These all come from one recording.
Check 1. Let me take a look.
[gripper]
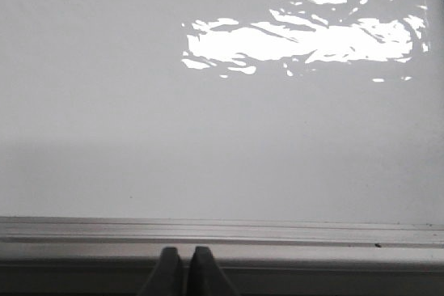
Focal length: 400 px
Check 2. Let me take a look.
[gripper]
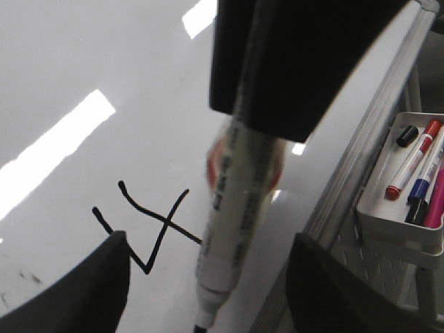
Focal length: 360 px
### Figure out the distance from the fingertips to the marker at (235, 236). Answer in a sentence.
The gap from the gripper tips to the marker at (235, 236) is around 1.1 centimetres.

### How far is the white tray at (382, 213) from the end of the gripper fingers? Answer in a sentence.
The gap between the jaw tips and the white tray at (382, 213) is about 36.9 centimetres.

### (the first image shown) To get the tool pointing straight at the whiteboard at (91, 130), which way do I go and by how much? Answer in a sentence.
Lining the jaws up with the whiteboard at (91, 130) requires a translation of 4.4 centimetres left and 2.0 centimetres up.

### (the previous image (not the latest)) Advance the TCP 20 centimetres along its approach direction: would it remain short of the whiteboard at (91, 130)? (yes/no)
No.

